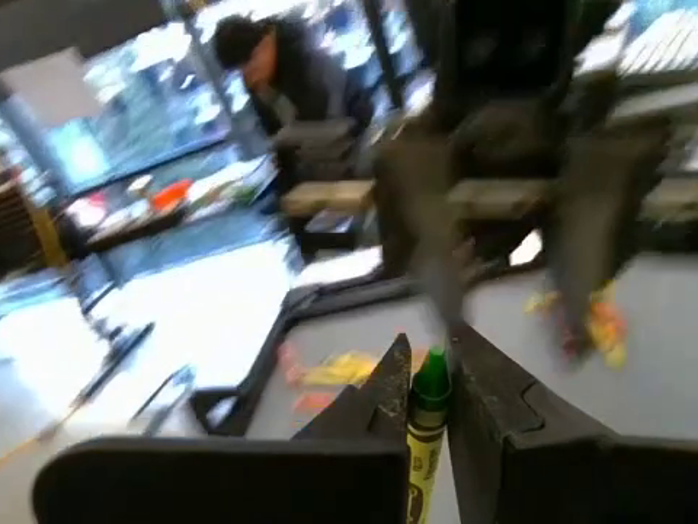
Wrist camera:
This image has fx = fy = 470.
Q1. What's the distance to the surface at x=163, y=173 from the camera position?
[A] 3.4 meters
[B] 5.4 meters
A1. [A] 3.4 meters

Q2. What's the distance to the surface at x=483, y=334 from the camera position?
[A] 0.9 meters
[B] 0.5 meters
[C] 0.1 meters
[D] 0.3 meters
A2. [B] 0.5 meters

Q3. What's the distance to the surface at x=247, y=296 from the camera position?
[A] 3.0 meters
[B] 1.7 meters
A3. [A] 3.0 meters

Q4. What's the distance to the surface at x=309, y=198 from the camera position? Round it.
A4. 0.2 meters

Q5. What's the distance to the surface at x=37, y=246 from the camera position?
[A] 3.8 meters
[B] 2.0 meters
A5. [B] 2.0 meters

